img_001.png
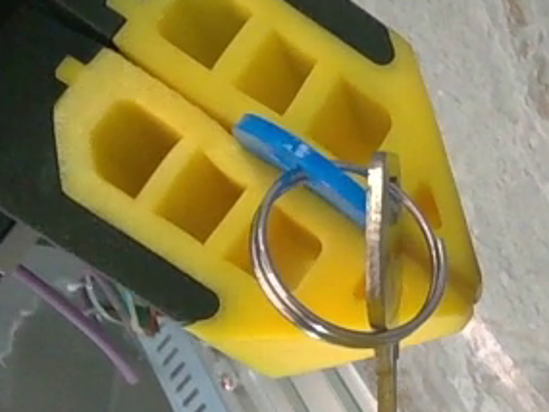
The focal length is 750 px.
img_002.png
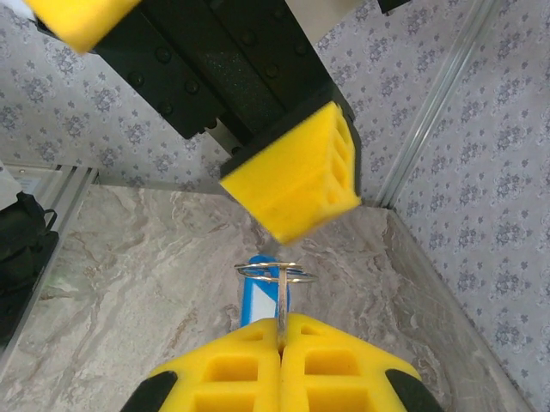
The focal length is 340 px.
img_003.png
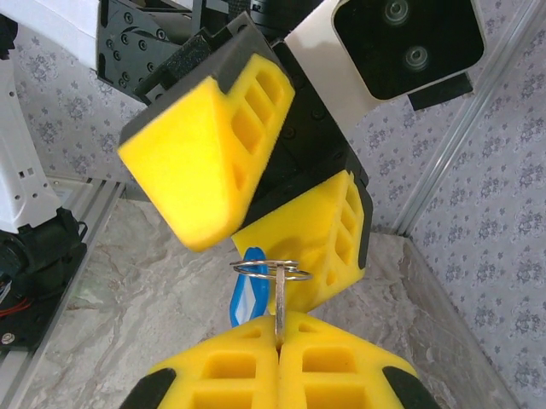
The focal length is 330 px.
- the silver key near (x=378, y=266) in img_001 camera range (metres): 0.09
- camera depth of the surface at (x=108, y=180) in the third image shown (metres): 0.76
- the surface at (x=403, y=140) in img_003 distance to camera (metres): 0.78
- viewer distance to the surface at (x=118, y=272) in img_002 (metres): 0.54
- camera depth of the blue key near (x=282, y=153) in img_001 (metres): 0.10
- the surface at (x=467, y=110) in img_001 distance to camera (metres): 0.38
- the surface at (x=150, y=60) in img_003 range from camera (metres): 0.21
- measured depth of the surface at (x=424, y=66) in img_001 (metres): 0.40
